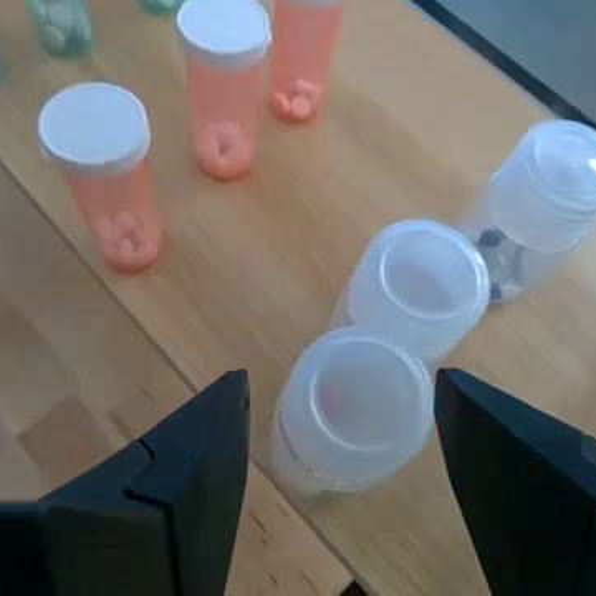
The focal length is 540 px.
1. Should the arm shift up or down, in the image from its camera, to be aimed at the pink bottle at column 93, row 116?
Up, in the camera frame.
2. Move the jaws to point at the pink-red bottle at column 298, row 30: how far each way?
Just 11 mm to the left and 77 mm up.
3. Along the approach axis only, how far from the fingertips to the pink bottle at column 93, row 116?
Something like 45 mm.
